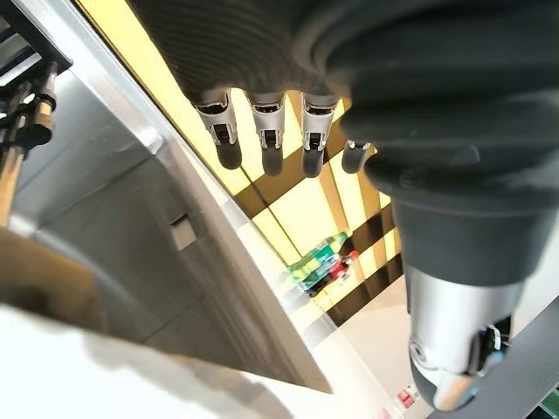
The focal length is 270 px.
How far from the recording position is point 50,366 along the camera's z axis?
0.070 metres

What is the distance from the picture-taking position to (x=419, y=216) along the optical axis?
0.064m

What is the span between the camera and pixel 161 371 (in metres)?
0.096

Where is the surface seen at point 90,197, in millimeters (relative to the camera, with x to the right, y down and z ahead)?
(-249, -34, 354)

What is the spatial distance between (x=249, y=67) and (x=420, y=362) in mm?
102

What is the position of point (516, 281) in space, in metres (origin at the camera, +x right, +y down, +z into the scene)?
(0.054, 0.013, 0.064)

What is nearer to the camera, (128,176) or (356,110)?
(356,110)

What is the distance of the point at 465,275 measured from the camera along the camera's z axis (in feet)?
0.217

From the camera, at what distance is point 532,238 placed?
0.184 feet

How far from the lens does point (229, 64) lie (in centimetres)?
7.0

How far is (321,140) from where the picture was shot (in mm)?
155

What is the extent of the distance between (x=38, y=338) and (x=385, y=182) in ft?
0.320

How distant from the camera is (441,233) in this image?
0.063 metres

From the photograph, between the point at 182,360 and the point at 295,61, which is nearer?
the point at 295,61

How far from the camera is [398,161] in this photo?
2.42 inches

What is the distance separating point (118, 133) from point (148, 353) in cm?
31.8

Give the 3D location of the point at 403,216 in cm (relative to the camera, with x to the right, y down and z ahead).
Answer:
(3.0, -0.2, 6.9)

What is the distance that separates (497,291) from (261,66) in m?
0.080

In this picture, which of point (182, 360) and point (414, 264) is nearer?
point (414, 264)

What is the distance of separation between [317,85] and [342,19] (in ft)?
0.093

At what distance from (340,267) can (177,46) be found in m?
0.784

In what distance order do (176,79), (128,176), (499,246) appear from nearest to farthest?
1. (499,246)
2. (176,79)
3. (128,176)

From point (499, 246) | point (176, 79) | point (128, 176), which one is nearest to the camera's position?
point (499, 246)
